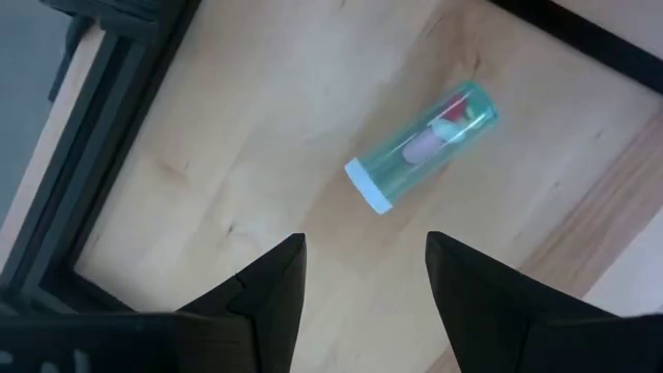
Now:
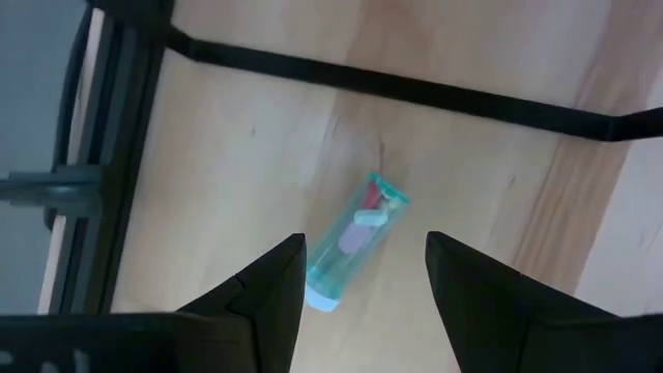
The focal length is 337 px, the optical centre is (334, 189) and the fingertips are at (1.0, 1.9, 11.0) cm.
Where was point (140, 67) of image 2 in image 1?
out of view
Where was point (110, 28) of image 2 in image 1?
out of view
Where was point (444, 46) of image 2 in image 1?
out of view
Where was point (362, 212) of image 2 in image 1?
[441, 122]
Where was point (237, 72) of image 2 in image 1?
out of view
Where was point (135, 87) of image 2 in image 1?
out of view
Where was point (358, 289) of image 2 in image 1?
[408, 204]
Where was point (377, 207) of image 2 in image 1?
[457, 121]
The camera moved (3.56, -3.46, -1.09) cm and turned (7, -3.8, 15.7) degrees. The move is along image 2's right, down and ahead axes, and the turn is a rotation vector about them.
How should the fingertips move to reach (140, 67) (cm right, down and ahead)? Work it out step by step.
In image 1: out of view, so can't triangulate
Estimated depth: about 16.9 cm
Right of the camera: about -9.9 cm
Down from the camera: about -6.2 cm
Offset = (right, down, depth) - fingertips = (-9.9, -6.2, 16.9) - (1.0, 1.9, 11.0) = (-10.9, -8.1, 5.9) cm
Between the fingers? no
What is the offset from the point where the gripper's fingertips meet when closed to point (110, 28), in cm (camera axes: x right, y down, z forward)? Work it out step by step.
In image 1: out of view, so can't triangulate
Estimated depth: about 16.5 cm
Right of the camera: about -11.2 cm
Down from the camera: about -8.0 cm
Offset = (right, down, depth) - fingertips = (-11.2, -8.0, 16.5) - (1.0, 1.9, 11.0) = (-12.2, -9.9, 5.5) cm
Between the fingers? no
